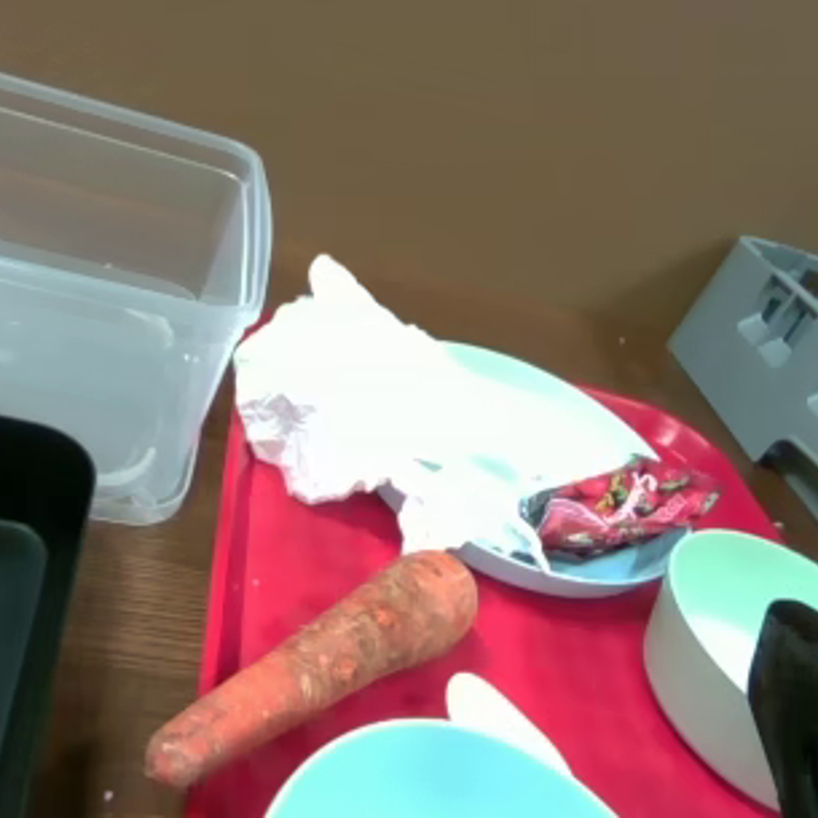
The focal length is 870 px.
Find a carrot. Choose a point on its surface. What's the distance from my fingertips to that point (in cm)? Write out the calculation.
Where the fingertips would meet: at (328, 646), depth ≈ 9.5 cm
Carrot: at (323, 653), depth ≈ 27.4 cm
Forward = object depth − fingertip depth = 27.4 − 9.5 = 17.9 cm
Right of the fingertips ≈ -0.3 cm
Down from the fingertips ≈ 6.6 cm
Distance = √(forward² + right² + down²) = √(17.9² + (-0.3)² + 6.6²) = 19.1 cm
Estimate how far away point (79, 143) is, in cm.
43.9
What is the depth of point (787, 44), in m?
0.596
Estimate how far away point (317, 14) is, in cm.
55.5
